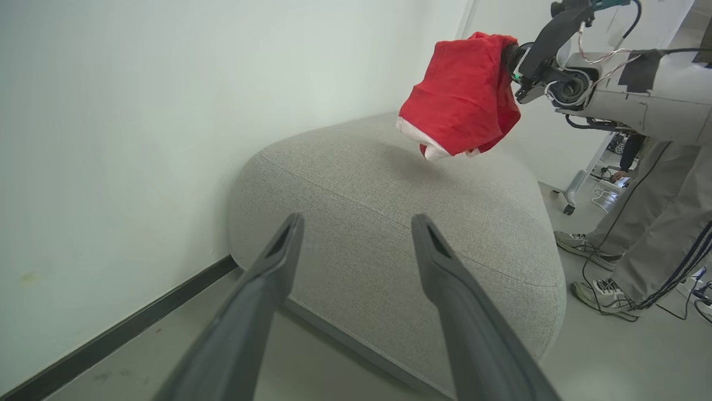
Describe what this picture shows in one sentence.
A robot arm holds a piece of red and white fabric above a rounded grey upholstered seat next to a white wall, with someone's legs and shoes visible on the right and dark gripper fingers in the foreground.
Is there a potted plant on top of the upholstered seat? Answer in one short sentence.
No, there is no potted plant on the seat.
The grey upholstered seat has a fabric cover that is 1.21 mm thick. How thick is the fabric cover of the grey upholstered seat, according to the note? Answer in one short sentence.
The fabric cover is 1.21 mm thick.
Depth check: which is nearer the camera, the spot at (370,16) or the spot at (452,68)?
The spot at (452,68)
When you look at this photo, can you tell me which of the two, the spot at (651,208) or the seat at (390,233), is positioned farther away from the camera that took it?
The spot at (651,208)
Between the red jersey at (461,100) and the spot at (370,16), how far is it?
45.5cm
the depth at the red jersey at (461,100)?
37.2cm
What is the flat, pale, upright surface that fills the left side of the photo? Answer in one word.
Wall
